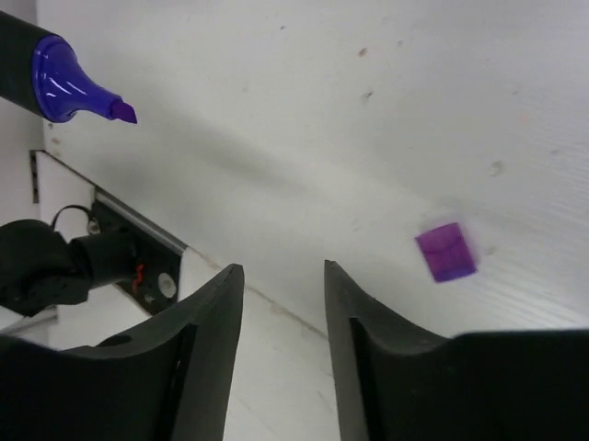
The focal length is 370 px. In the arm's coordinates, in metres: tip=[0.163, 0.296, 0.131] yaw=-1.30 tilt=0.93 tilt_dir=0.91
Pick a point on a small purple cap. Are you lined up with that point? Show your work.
Small purple cap: at (443, 245)
Going straight down, the gripper lands at: (397, 227)
Gap right in the image ≈ 0.029 m
Gap up in the image ≈ -0.008 m
Image right, in the arm's axes = (cos(yaw), sin(yaw)) = (cos(-1.30), sin(-1.30)) = (0.267, -0.964)
Image up, in the arm's axes = (-sin(yaw), cos(yaw)) = (0.964, 0.267)
Move = gap right × image right + gap up × image up = 0.029 × (0.267, -0.964) + (-0.008) × (0.964, 0.267) = (0.000, -0.030) m
Goal = tip + move = (0.163, 0.296) + (0.000, -0.030) = (0.163, 0.266) m
Distance to move = √(0.000² + (-0.030)²) = 0.030 m
Lined up (within 0.02 m)? 0.030 ≥ 0.02, so no
